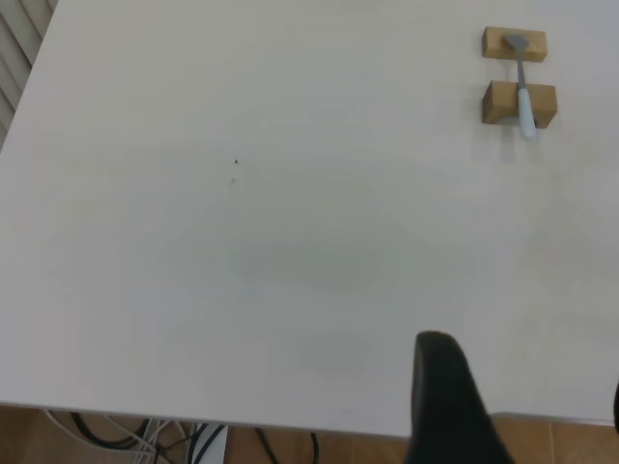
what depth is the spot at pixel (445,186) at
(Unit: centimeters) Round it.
56 cm
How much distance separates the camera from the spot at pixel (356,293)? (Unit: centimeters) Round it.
51 cm
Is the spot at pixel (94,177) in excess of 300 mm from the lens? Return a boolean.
True
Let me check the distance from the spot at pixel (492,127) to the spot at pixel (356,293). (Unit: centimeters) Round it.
23 cm
